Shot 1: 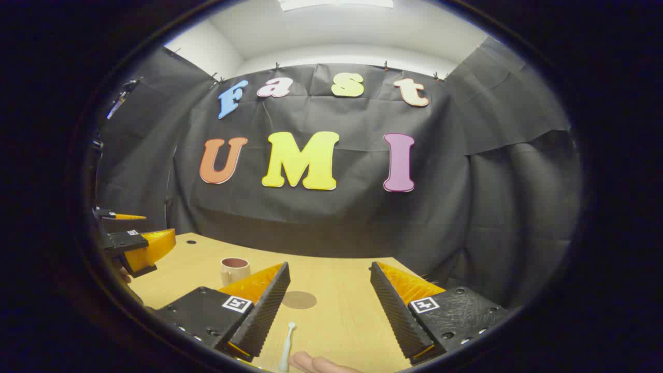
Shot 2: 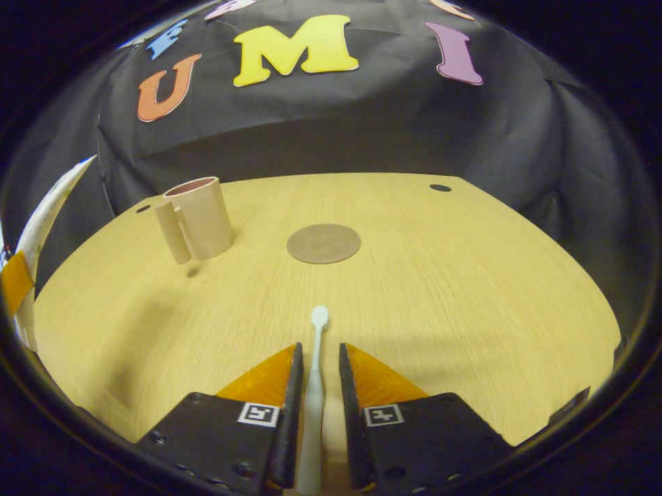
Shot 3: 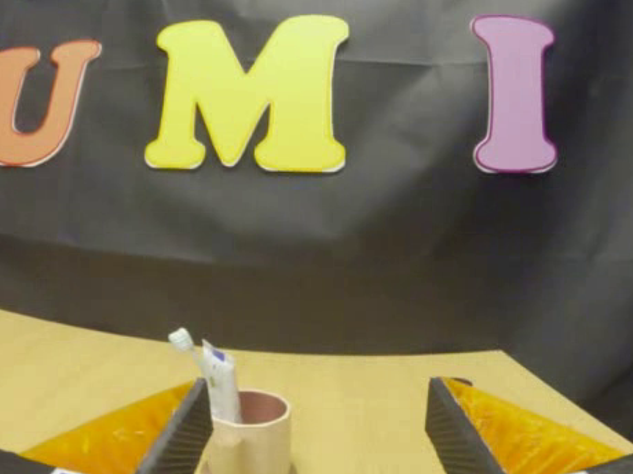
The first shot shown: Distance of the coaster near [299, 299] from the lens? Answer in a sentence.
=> The coaster near [299, 299] has a depth from the camera of 36.0 cm.
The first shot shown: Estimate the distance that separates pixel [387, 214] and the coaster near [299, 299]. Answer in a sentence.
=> The actual distance between pixel [387, 214] and the coaster near [299, 299] is close to 54.1 cm.
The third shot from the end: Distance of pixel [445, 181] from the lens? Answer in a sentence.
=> From where the picture was taken, pixel [445, 181] is about 69.6 cm away.
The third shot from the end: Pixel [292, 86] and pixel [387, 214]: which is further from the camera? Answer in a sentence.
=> As for pixel [292, 86] and pixel [387, 214], the farther away is pixel [292, 86].
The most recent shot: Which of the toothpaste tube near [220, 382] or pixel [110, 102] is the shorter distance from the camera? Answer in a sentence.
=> Between the toothpaste tube near [220, 382] and pixel [110, 102], the one that comes first in depth is the toothpaste tube near [220, 382].
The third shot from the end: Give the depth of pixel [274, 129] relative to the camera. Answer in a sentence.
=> The photo places pixel [274, 129] at a depth of 83.2 cm.
